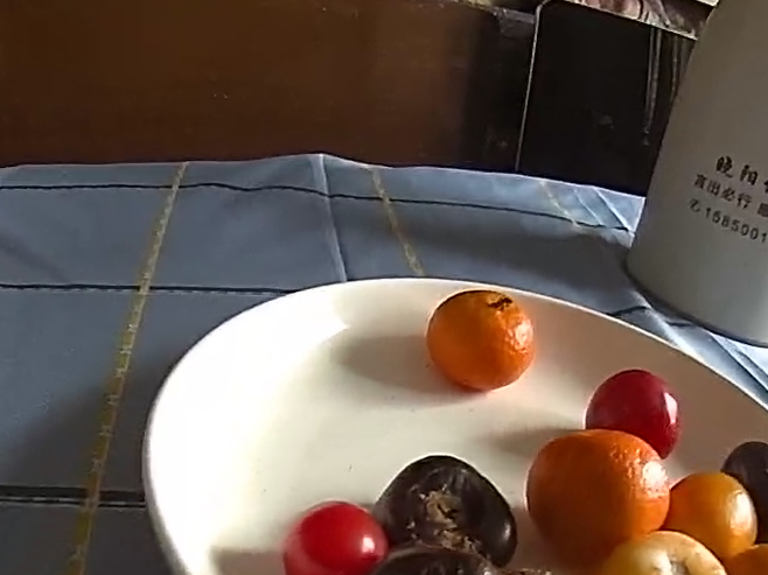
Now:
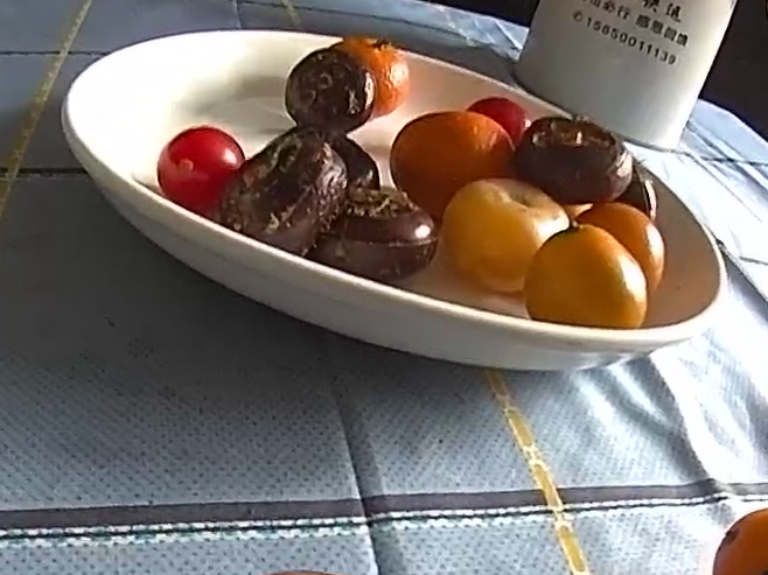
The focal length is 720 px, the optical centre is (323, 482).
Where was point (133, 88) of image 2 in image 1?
[225, 400]
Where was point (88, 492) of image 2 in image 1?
out of view
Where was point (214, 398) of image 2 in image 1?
out of view
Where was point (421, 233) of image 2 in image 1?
out of view
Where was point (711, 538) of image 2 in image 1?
out of view
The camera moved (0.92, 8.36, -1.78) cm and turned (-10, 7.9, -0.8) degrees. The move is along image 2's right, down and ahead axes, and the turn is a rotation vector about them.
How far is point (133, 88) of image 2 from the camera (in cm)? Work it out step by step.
Same point in image 1: (225, 400)
Lens distortion: too large to triangulate
Estimated depth ~ 25.1 cm
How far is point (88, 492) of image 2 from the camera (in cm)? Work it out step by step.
Same point in image 1: out of view, so can't triangulate
Estimated depth ~ 15.8 cm
